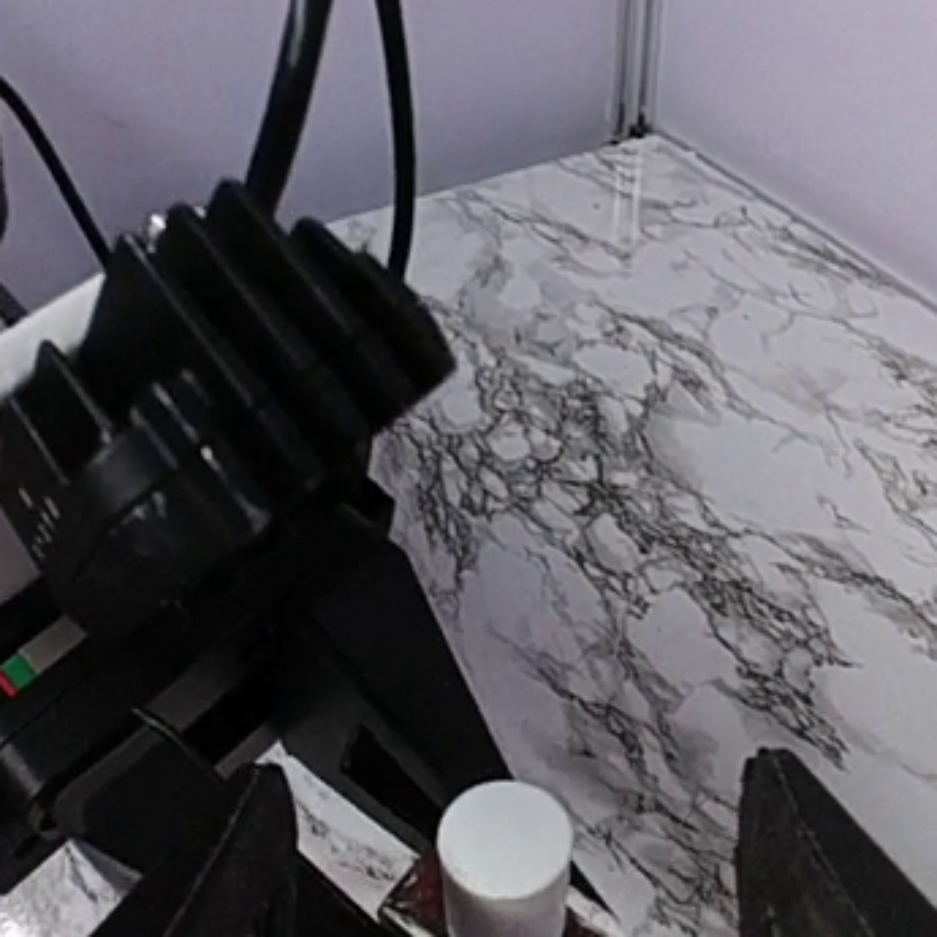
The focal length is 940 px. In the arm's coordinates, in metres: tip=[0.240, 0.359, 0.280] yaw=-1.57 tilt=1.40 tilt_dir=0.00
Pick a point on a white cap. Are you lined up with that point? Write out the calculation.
White cap: at (503, 829)
Where the gripper would land, going straight down: (516, 821)
Gap right in the picture ≈ -0.001 m
Gap up in the picture ≈ 0.000 m
Picture right, in the arm's axes = (cos(yaw), sin(yaw)) = (cos(-1.57), sin(-1.57)) = (0.001, -1.000)
Picture up, in the arm's axes = (-sin(yaw), cos(yaw)) = (1.000, 0.001)
Move = gap right × picture right + gap up × picture up = -0.001 × (0.001, -1.000) + 0.000 × (1.000, 0.001) = (0.000, 0.001) m
Goal = tip + move = (0.240, 0.359) + (0.000, 0.001) = (0.240, 0.360) m
Length of the move = √(0.000² + 0.001²) = 0.001 m
Lined up (within 0.02 m)? 0.001 < 0.02, so yes
